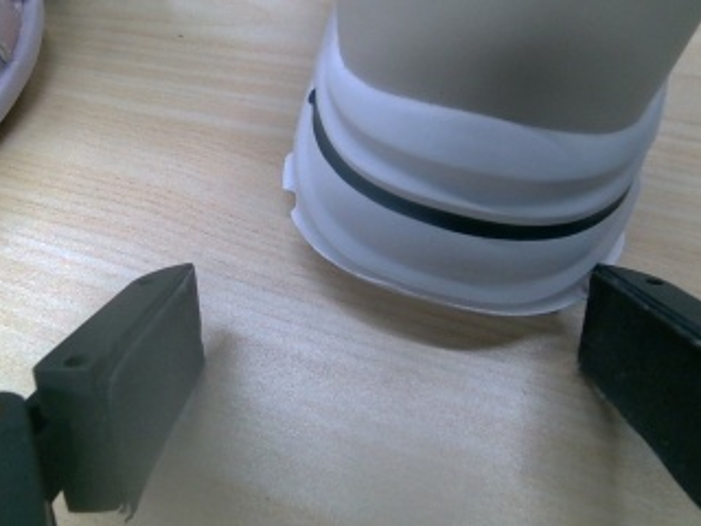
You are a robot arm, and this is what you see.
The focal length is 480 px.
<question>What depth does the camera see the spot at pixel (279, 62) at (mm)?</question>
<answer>148</answer>
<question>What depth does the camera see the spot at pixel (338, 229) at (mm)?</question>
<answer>99</answer>
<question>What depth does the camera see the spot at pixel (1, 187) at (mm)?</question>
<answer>126</answer>
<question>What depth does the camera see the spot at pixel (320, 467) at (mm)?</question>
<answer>95</answer>
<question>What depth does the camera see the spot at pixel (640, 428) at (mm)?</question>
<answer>77</answer>
